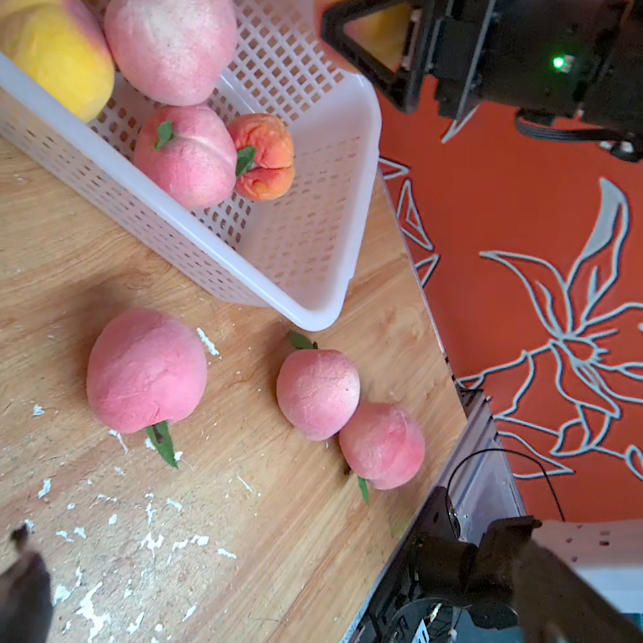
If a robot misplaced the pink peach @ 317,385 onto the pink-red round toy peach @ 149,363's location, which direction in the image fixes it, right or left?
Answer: Right.
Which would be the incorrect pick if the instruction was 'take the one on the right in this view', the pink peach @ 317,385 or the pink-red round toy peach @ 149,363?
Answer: The pink-red round toy peach.
